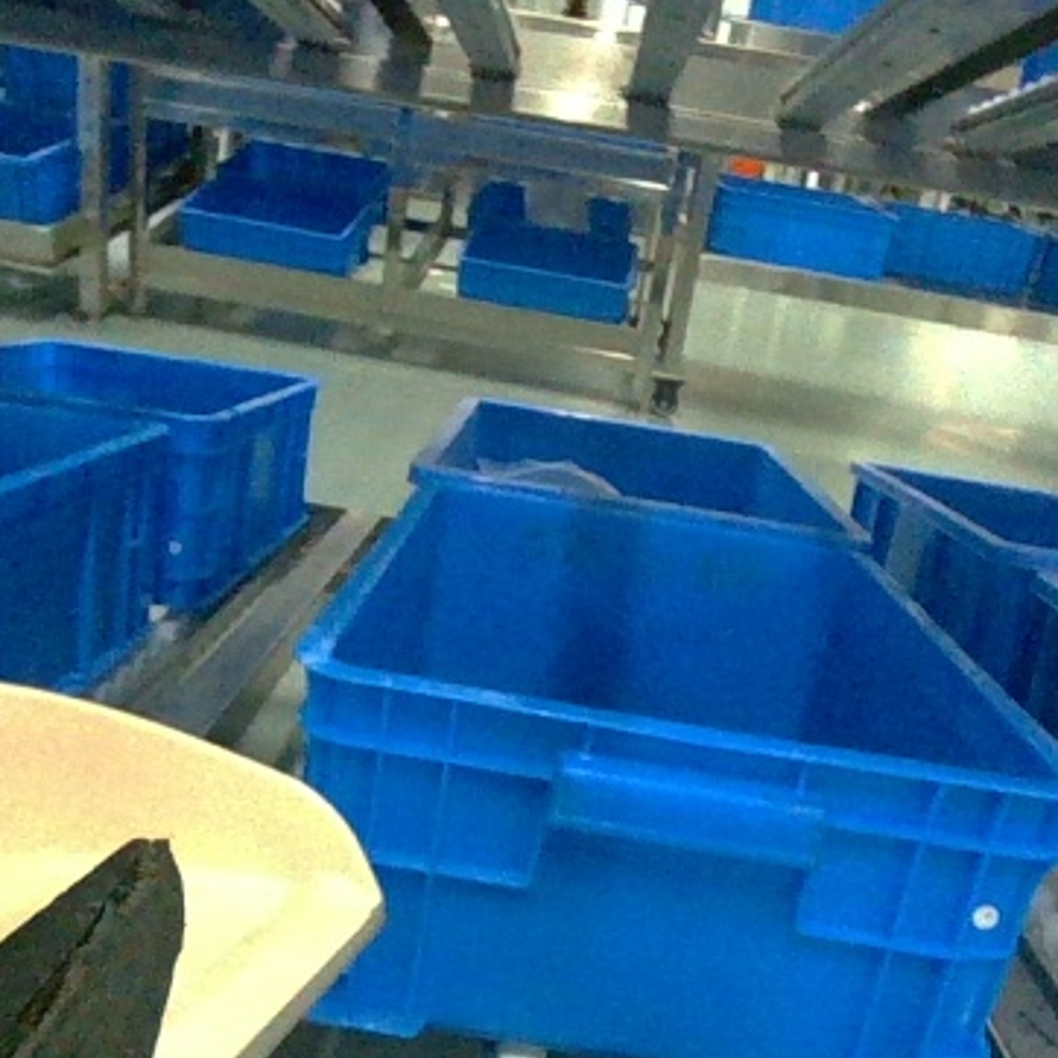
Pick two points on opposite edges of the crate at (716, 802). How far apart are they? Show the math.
Actual span ≈ 29.0 cm
Opposite edges: (308, 734), (1055, 859)
Apparent span = √((1055 − 308)² + (859 − 734)²) = 757 px
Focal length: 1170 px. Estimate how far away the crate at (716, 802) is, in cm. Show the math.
Distance from the camera = focal length × actual span ÷ apparent span = 1170 × 29.0 ÷ 757 = 44.8 cm
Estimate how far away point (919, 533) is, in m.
1.03
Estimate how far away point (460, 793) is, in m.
0.45
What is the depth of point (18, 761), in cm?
34.2
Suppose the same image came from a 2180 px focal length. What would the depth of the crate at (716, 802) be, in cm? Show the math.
Distance from the camera = focal length × actual span ÷ apparent span = 2180 × 29.0 ÷ 757 = 83.5 cm
